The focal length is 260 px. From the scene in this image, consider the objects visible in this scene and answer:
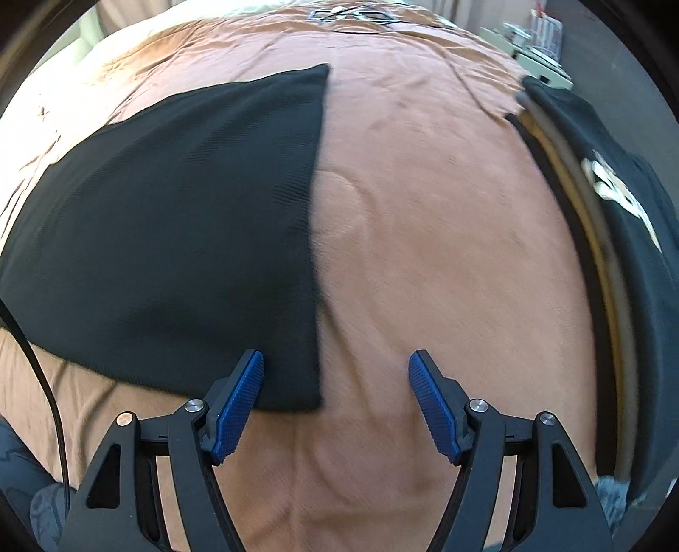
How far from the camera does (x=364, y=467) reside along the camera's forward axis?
4.36 inches

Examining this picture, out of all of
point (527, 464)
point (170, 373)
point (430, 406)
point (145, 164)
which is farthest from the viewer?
point (145, 164)

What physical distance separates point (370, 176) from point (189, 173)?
0.451 feet

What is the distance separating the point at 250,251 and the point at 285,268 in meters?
0.024

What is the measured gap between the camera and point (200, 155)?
0.180 m

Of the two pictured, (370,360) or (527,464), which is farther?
(370,360)

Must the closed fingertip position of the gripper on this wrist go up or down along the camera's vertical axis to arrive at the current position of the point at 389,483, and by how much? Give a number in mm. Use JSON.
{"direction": "down", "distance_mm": 60}

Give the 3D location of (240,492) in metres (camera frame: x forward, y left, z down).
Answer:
(0.106, 0.049, 0.107)

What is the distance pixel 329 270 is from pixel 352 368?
5.4 centimetres

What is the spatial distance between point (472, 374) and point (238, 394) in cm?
11.3

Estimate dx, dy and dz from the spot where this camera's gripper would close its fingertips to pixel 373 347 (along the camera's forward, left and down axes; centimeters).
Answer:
(0.4, -1.8, -0.7)

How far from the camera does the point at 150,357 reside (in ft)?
0.419

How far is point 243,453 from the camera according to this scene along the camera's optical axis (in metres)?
0.115

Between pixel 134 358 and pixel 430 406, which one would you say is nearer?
pixel 430 406

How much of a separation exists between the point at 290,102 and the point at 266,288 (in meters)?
0.184

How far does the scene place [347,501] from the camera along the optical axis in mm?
103

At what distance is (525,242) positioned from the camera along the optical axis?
153mm

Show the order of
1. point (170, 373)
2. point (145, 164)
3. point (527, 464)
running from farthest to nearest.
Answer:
point (145, 164) > point (170, 373) > point (527, 464)

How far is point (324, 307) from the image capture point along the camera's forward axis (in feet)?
0.463

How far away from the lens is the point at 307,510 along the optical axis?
101 millimetres

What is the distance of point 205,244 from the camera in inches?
5.92

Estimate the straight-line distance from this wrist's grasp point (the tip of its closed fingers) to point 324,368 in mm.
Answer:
7

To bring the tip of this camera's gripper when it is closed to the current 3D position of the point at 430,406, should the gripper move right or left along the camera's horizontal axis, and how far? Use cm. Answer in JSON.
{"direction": "right", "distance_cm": 3.5}

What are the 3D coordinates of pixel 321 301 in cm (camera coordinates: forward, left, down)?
(14.2, 0.7, 0.7)

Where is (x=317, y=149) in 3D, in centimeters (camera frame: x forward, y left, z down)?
(18.4, 1.3, -10.3)

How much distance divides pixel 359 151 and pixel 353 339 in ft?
0.450

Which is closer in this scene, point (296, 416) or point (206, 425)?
point (206, 425)
